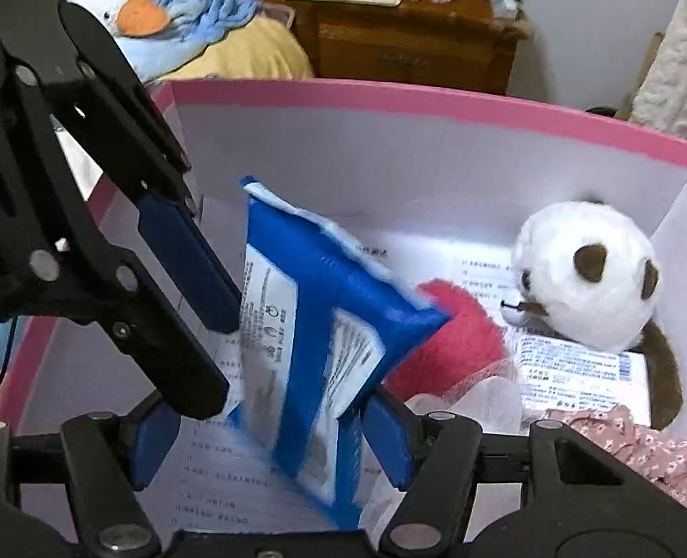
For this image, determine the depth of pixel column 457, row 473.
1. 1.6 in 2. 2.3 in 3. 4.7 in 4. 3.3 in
4. 3.3 in
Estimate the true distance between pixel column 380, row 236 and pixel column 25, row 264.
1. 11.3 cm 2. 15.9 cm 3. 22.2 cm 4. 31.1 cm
3. 22.2 cm
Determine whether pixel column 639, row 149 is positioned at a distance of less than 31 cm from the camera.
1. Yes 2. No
1. Yes
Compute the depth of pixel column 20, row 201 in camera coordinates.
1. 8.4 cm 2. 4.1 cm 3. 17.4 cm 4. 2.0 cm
1. 8.4 cm
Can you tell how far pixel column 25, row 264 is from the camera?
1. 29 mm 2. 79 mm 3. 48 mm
2. 79 mm
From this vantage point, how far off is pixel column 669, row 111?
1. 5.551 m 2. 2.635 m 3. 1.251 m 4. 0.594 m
4. 0.594 m
